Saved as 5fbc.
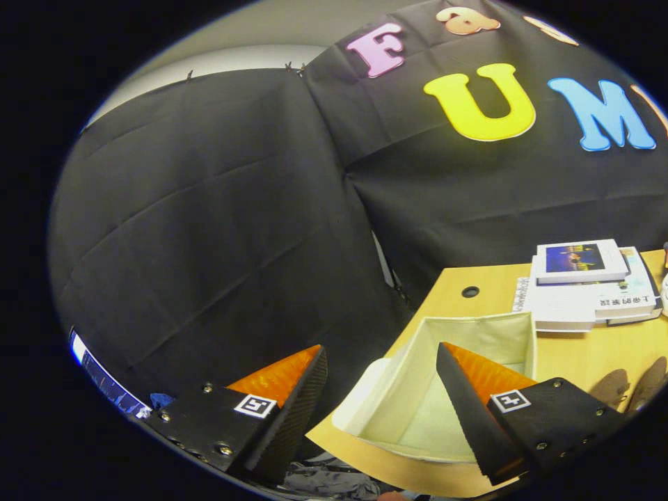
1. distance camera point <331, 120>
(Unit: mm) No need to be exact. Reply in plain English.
Relative to the camera, point <331, 120> sits at a depth of 878 mm.
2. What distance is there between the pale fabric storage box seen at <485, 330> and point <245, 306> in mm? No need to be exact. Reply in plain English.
Point <245, 306> lies at a distance from the pale fabric storage box seen at <485, 330> of about 650 mm.
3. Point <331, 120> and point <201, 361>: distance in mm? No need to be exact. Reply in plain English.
From point <331, 120> to point <201, 361> it is 1159 mm.
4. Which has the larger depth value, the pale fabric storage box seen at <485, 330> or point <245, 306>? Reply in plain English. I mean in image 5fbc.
Checking the pale fabric storage box seen at <485, 330> against point <245, 306>, the farther from the camera turns out to be point <245, 306>.
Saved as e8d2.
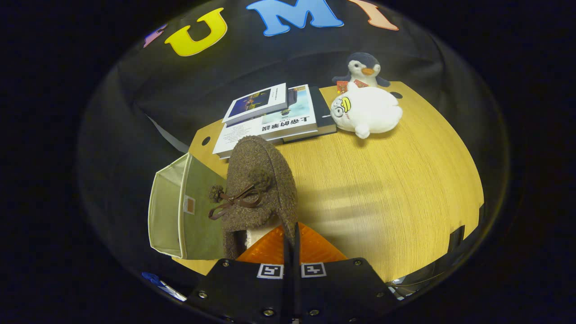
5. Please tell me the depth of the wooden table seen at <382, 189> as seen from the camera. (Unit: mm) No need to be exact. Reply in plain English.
From where the picture was taken, the wooden table seen at <382, 189> is about 284 mm away.
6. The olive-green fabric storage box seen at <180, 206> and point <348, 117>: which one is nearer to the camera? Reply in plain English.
When the olive-green fabric storage box seen at <180, 206> and point <348, 117> are compared by distance to the camera, the closer is the olive-green fabric storage box seen at <180, 206>.
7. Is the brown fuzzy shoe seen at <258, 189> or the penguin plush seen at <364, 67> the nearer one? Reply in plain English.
In the depth comparison of the brown fuzzy shoe seen at <258, 189> and the penguin plush seen at <364, 67>, the closer one is the brown fuzzy shoe.
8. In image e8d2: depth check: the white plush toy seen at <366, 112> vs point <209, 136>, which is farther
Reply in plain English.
Between the white plush toy seen at <366, 112> and point <209, 136>, the greater distance from the camera belongs to point <209, 136>.
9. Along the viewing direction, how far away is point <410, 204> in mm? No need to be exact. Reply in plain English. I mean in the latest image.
In camera coordinates, point <410, 204> has a depth of 239 mm.
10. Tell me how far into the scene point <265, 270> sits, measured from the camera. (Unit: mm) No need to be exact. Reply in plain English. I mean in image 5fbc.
Point <265, 270> appears at a camera distance of 727 mm.
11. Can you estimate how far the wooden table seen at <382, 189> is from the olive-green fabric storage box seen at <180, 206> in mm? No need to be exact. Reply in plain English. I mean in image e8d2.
distance from the olive-green fabric storage box seen at <180, 206> to the wooden table seen at <382, 189> is roughly 424 mm
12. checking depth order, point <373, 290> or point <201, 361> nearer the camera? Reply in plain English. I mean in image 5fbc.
The nearer to the camera, of point <373, 290> and point <201, 361>, is point <201, 361>.
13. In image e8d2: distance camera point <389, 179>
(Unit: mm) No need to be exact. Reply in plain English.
Point <389, 179> appears at a camera distance of 288 mm.
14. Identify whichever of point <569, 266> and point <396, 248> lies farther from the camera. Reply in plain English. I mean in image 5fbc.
Between point <569, 266> and point <396, 248>, the greater distance from the camera belongs to point <396, 248>.
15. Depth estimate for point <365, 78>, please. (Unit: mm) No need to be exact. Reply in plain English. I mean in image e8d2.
The estimated depth of point <365, 78> from the camera is 313 mm.
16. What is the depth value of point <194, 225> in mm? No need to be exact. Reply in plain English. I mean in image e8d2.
Along the camera's viewing axis, point <194, 225> is 233 mm out.
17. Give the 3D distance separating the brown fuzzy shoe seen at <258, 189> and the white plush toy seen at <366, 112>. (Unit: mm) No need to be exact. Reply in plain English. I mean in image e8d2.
The distance of the brown fuzzy shoe seen at <258, 189> from the white plush toy seen at <366, 112> is about 324 mm.
